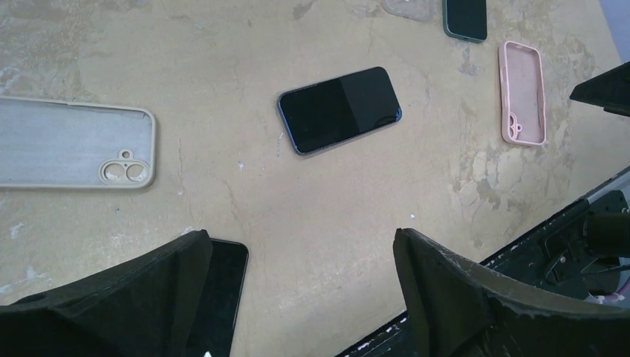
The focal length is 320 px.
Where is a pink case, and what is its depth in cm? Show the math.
Pixel: (524, 128)
Opposite edges: (521, 44), (524, 144)
Size in the image = √((524 - 521)² + (144 - 44)²) = 100 px
Physical size ≈ 15.4 cm
Distance = focal length · physical size / size in the image = 320 · 15.4 / 100 = 49.3 cm
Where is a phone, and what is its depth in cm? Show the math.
Pixel: (339, 108)
Opposite edges: (329, 80), (350, 138)
Size in the image = √((350 - 329)² + (138 - 80)²) = 62 px
Physical size ≈ 7.1 cm
Distance = focal length · physical size / size in the image = 320 · 7.1 / 62 = 36.6 cm
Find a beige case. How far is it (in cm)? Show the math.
Pixel: (77, 145)
Opposite edges: (76, 188), (78, 102)
Size in the image = √((78 - 76)² + (188 - 102)²) = 86 px
Physical size ≈ 7.7 cm
Distance = focal length · physical size / size in the image = 320 · 7.7 / 86 = 28.7 cm
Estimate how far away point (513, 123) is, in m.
0.457
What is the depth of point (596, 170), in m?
0.513
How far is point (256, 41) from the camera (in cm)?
34.5
